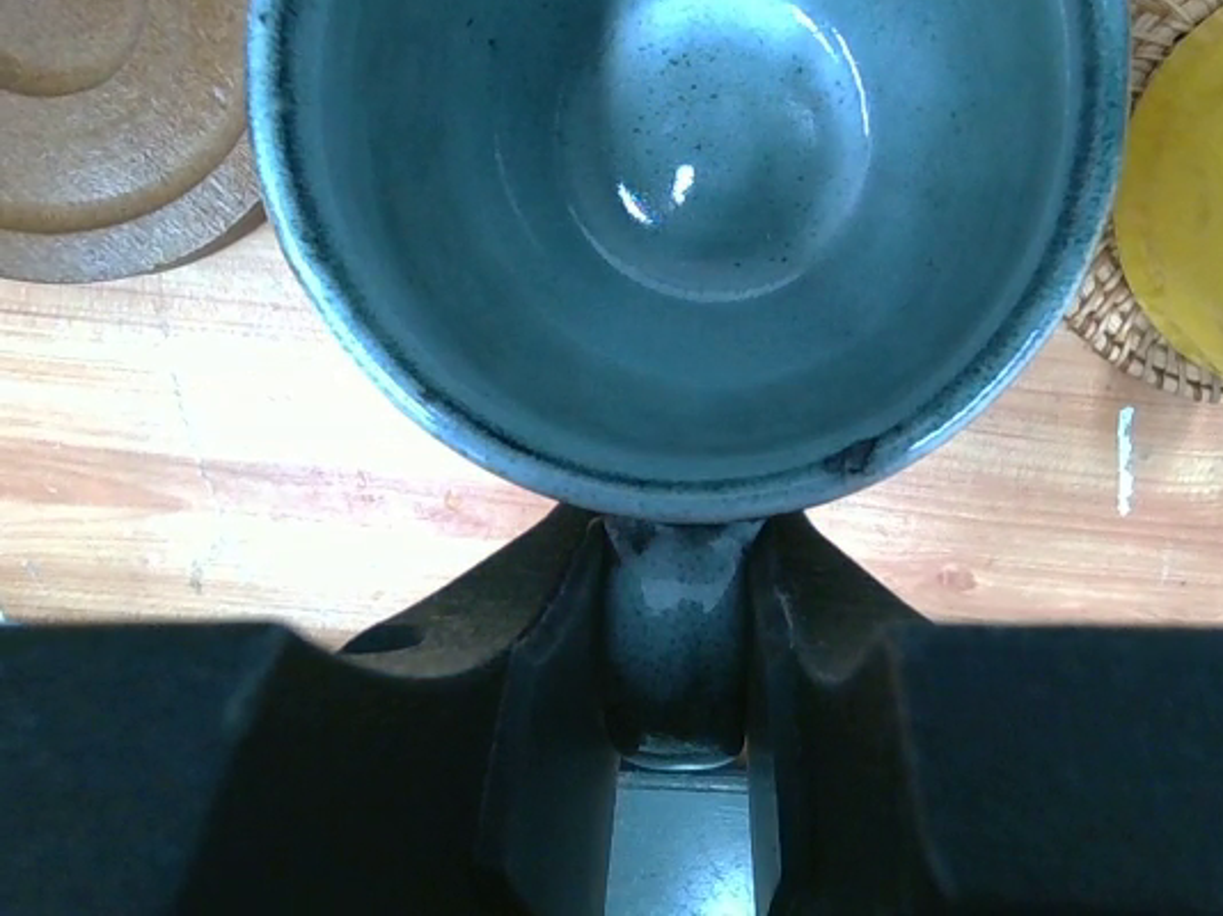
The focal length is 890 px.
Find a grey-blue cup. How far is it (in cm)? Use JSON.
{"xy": [690, 138], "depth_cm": 13.0}
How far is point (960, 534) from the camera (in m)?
0.205
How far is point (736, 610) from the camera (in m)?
0.083
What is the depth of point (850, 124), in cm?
12.7
